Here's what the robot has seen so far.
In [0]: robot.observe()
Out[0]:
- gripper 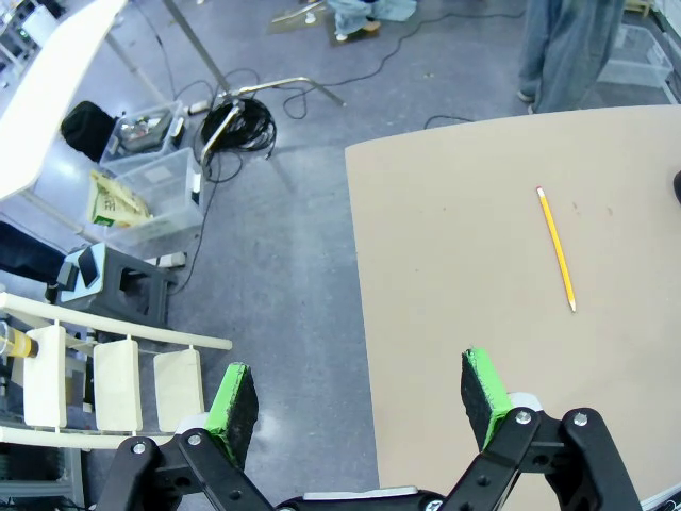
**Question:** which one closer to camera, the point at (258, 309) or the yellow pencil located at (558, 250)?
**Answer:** the yellow pencil located at (558, 250)

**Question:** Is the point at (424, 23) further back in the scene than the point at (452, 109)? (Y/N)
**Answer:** Y

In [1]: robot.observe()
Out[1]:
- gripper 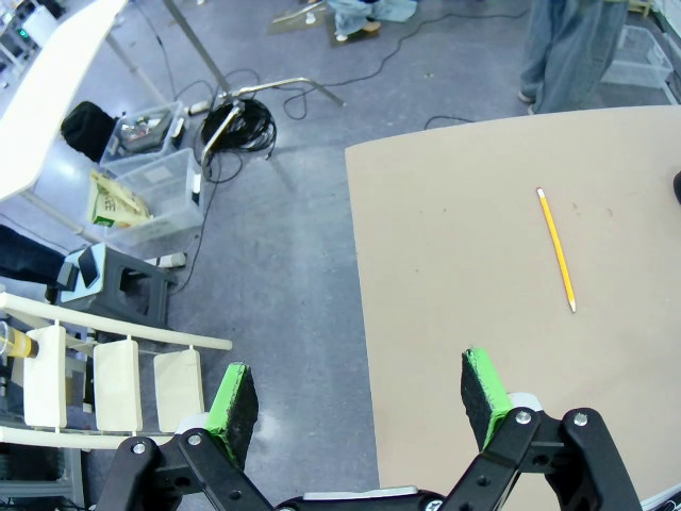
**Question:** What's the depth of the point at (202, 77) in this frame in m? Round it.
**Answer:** 2.2 m

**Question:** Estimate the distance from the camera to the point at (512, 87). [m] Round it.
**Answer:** 1.6 m

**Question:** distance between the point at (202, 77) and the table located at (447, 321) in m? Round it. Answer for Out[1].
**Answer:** 2.4 m

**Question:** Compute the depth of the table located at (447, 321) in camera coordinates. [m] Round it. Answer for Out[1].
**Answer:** 0.5 m

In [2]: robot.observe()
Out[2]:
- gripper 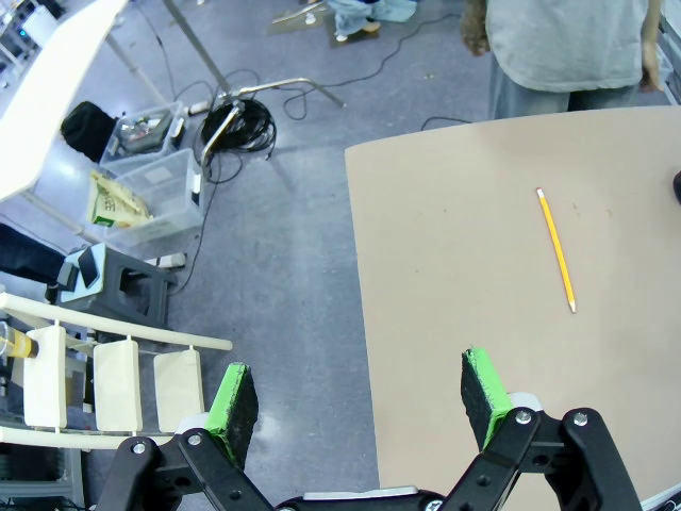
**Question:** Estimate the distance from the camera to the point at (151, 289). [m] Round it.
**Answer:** 1.5 m

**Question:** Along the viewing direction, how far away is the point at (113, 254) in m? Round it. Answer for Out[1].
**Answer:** 1.3 m

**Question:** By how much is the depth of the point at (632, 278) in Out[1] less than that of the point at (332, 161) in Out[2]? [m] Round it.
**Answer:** 1.3 m

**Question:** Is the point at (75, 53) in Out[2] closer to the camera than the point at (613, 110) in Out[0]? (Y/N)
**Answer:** N

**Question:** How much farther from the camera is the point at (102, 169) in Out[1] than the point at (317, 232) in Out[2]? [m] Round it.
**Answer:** 0.5 m

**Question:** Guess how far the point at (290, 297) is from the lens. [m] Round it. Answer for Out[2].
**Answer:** 1.5 m

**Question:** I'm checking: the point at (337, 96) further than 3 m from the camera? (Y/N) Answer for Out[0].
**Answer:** N

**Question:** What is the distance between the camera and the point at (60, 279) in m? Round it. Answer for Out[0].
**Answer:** 1.2 m

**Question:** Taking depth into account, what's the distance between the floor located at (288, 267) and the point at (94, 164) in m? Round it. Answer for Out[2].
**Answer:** 1.8 m

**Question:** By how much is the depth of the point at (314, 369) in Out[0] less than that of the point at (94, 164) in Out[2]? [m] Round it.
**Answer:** 0.8 m

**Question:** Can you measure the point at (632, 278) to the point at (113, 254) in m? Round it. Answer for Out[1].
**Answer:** 1.5 m

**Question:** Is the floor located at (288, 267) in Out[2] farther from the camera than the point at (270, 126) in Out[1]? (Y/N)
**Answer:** N

